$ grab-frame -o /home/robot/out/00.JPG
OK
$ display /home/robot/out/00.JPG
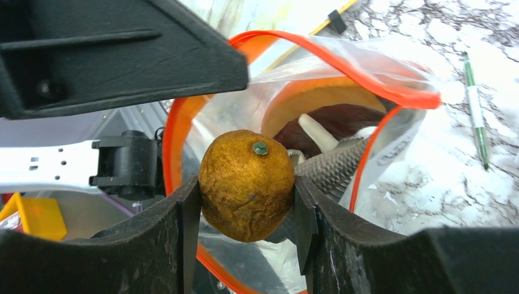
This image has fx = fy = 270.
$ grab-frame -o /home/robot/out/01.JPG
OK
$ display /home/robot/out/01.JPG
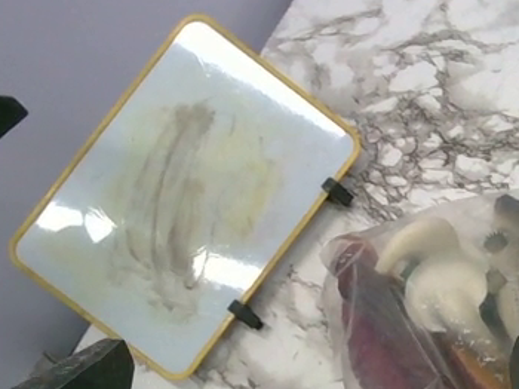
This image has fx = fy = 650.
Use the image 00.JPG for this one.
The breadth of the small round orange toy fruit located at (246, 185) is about 45 millimeters.
